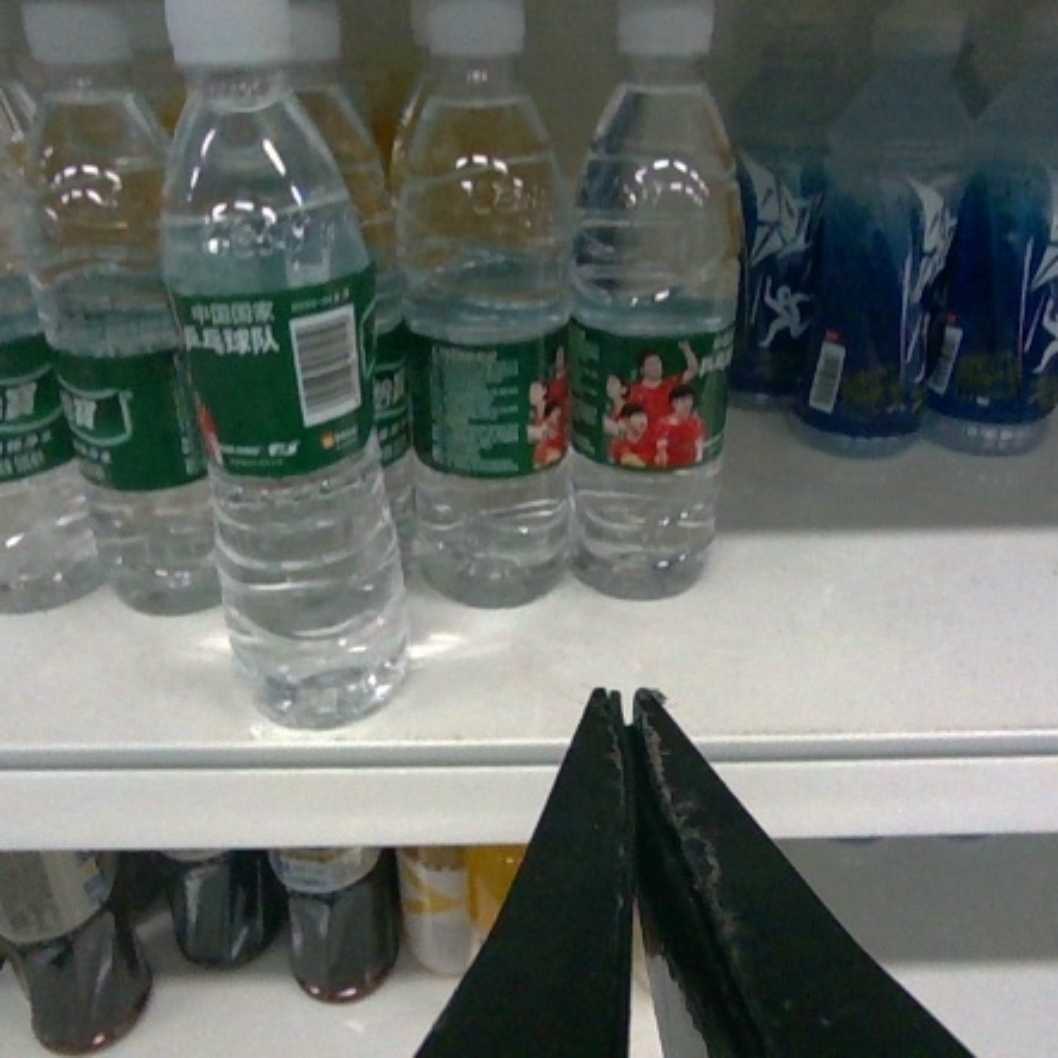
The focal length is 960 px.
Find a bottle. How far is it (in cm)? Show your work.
Pixel: (266, 268)
Opposite edges: (189, 369), (373, 336)
Apparent span = sqrt((373 - 189)^2 + (369 - 336)^2) = 187 px
Actual span: about 5.2 cm
Distance = focal length * actual span / apparent span = 960 * 5.2 / 187 = 26.7 cm
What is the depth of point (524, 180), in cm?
32.4
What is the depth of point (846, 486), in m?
0.487
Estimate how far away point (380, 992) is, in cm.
55.2
